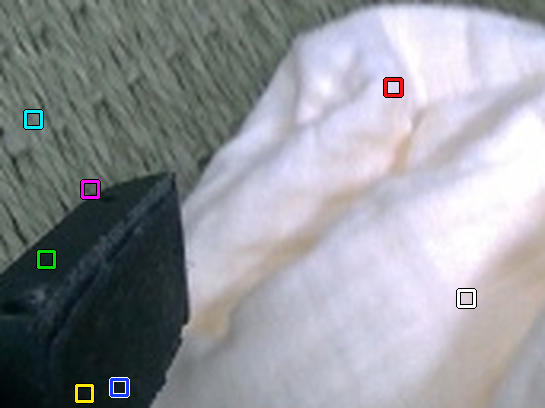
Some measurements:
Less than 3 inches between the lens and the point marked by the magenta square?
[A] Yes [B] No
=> [B]
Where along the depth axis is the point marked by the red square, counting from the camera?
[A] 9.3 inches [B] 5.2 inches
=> [B]
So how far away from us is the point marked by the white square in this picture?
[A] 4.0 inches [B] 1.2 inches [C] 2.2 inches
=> [A]
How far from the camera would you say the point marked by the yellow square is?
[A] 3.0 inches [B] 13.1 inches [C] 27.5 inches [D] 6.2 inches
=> [A]
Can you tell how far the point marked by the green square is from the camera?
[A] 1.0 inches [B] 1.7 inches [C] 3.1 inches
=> [C]
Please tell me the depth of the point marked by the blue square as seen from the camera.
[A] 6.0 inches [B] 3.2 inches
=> [B]
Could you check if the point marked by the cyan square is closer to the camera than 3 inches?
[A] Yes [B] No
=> [B]
